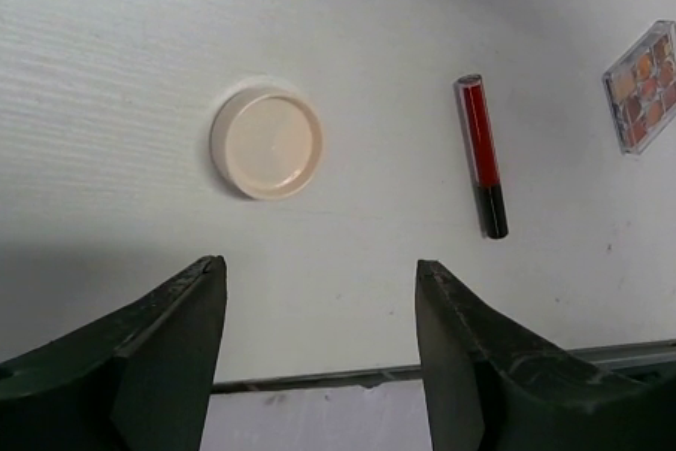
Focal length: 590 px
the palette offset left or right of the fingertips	21.6 centimeters right
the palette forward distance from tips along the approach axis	24.3 centimeters
